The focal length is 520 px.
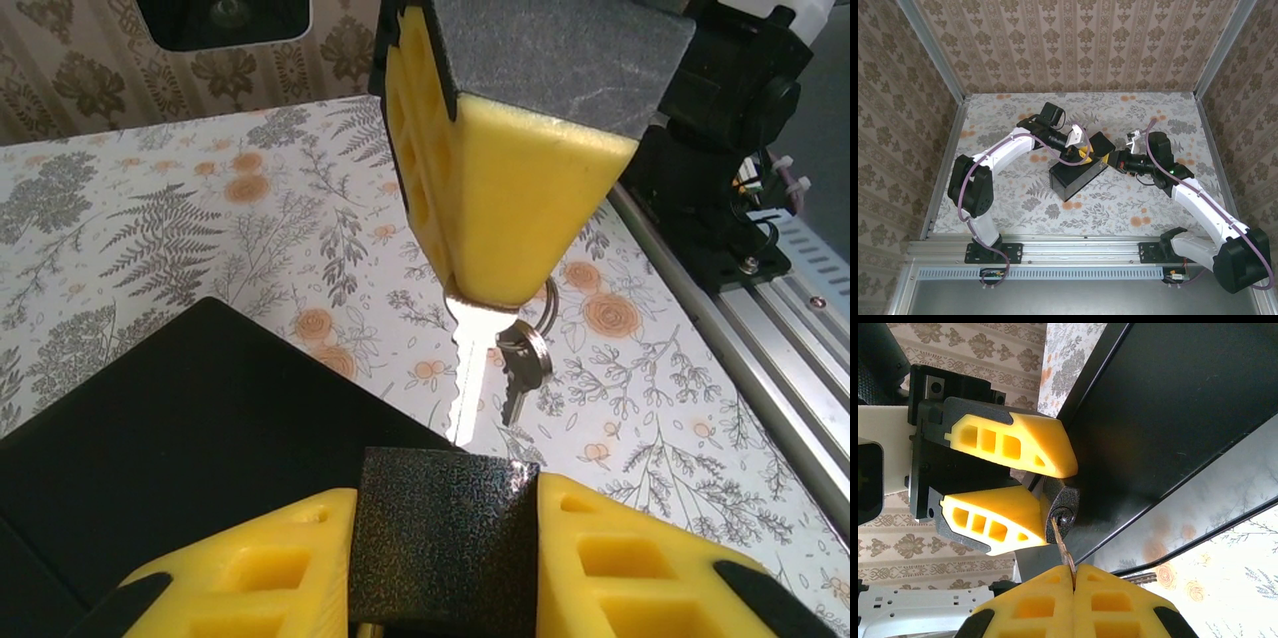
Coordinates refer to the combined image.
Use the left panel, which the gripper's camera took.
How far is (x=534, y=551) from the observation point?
3.12 inches

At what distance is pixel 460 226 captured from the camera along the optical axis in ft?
0.321

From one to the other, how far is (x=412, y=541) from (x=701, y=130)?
1.224ft

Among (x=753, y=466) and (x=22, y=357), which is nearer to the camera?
(x=753, y=466)

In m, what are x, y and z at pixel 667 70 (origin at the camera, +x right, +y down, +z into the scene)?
(0.046, -0.048, 0.098)

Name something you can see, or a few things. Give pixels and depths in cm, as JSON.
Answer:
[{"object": "key", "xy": [464, 379], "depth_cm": 9.9}, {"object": "padlock", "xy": [444, 531], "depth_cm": 8.4}]

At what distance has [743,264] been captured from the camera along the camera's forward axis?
378 millimetres

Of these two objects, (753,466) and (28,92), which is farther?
(28,92)

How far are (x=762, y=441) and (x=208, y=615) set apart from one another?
13.20 inches

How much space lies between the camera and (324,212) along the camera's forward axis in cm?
44.2

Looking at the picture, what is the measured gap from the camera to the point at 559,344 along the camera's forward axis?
13.84 inches

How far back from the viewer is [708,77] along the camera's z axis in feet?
1.080

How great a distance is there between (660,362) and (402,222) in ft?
0.738

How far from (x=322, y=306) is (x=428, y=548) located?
0.309 m

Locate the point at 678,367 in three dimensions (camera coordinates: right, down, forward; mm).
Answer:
(163, 31, 339)

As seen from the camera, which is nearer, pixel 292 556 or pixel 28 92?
pixel 292 556

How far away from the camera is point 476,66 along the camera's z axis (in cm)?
8.9

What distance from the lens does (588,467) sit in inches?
11.75
